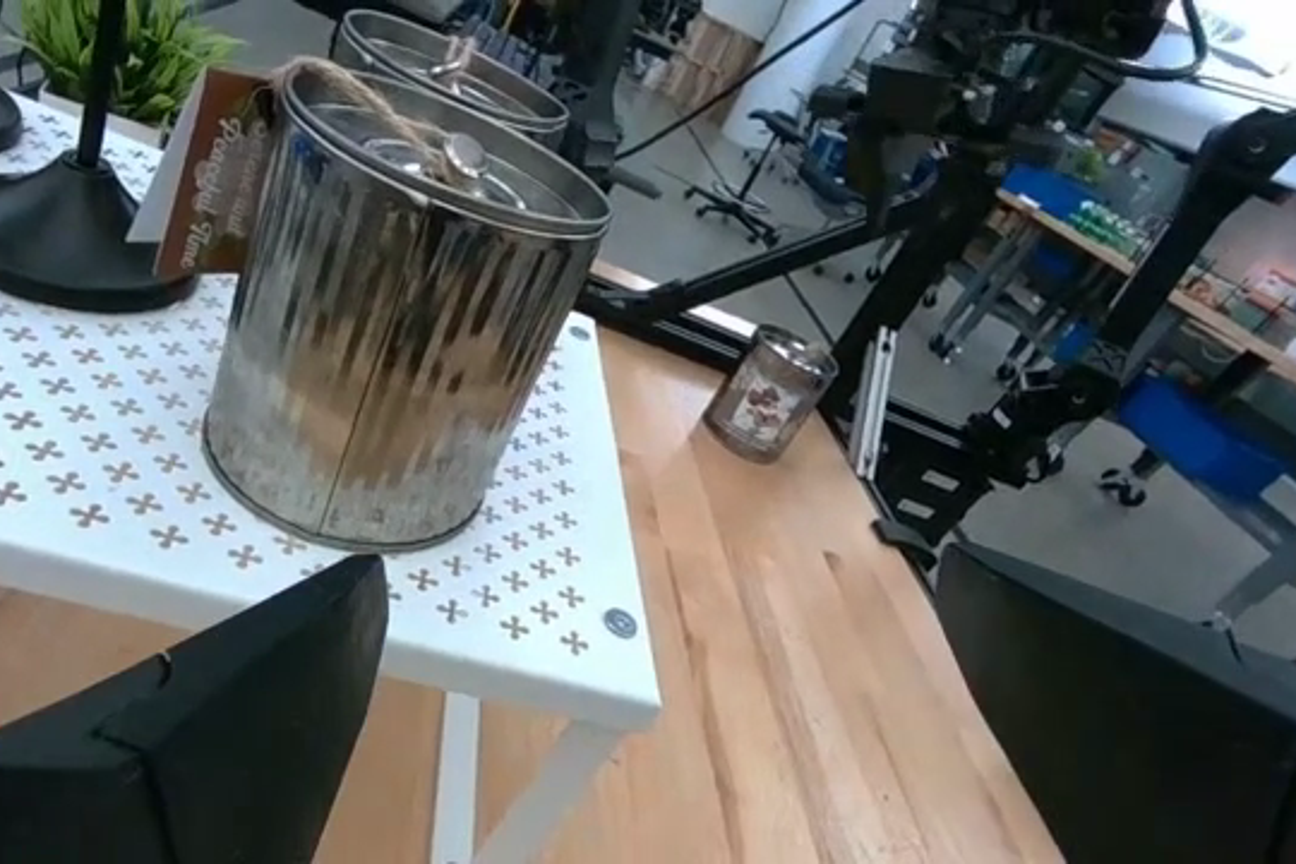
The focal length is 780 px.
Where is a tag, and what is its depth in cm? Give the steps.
Pixel: (198, 214)
Edge pixels: (180, 273), (231, 71)
Size in the image = sqrt((231 - 180)^2 + (273 - 71)^2) = 208 px
Physical size: about 4.8 cm
Depth = focal length * physical size / size in the image = 780 * 4.8 / 208 = 18.0 cm
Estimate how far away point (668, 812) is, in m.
0.336
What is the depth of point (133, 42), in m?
0.472
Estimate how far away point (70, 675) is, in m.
0.273
